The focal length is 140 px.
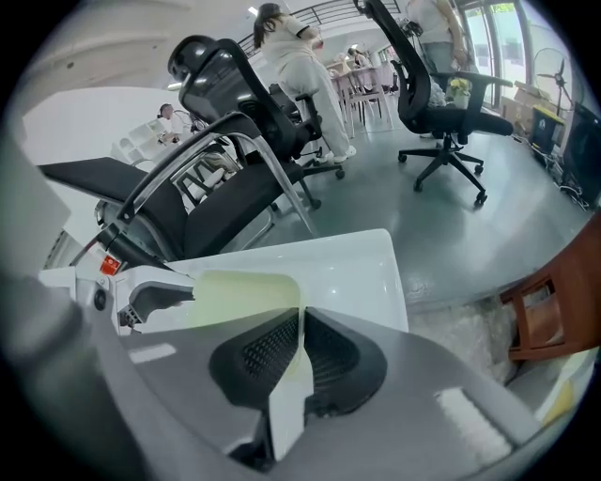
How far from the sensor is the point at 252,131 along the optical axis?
0.260 metres

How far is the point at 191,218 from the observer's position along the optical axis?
20.50 inches

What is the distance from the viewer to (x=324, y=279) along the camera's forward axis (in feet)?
0.426

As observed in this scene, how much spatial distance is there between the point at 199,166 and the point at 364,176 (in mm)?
1500

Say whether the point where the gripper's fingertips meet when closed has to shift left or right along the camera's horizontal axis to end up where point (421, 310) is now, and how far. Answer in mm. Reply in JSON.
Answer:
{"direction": "right", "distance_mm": 434}

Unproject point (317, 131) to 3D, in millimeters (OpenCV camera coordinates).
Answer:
(84, -609, 703)

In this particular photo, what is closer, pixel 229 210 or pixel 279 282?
pixel 279 282

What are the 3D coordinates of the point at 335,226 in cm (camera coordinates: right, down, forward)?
(17.5, -5.7, 75.0)

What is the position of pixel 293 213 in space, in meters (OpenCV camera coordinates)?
(-0.069, -0.166, 0.976)

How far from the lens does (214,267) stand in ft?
0.658

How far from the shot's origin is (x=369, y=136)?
4.218 ft

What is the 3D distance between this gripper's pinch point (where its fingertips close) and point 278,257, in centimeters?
6.5

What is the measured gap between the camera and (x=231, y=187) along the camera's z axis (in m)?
0.536

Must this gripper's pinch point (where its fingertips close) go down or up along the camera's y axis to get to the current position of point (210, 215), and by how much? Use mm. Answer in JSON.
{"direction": "up", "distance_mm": 129}

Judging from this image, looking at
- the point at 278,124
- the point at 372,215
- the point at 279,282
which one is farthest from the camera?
the point at 372,215

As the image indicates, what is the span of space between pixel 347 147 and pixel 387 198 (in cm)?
67.0

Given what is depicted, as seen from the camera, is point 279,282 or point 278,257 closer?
point 279,282

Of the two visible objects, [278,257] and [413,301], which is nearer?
[278,257]

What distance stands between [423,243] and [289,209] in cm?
84.1

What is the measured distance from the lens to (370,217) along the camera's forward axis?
27.49 inches

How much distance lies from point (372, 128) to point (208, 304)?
2.176 metres

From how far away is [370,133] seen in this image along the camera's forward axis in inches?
52.08

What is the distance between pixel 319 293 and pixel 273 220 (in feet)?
3.035

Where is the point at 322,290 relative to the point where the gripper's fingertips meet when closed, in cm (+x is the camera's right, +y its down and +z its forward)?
(2.5, -0.3, 2.1)

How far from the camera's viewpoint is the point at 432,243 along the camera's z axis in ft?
1.614

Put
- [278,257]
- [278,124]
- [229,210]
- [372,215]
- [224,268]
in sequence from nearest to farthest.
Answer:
[278,257] < [224,268] < [229,210] < [278,124] < [372,215]

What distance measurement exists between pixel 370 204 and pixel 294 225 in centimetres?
48.0
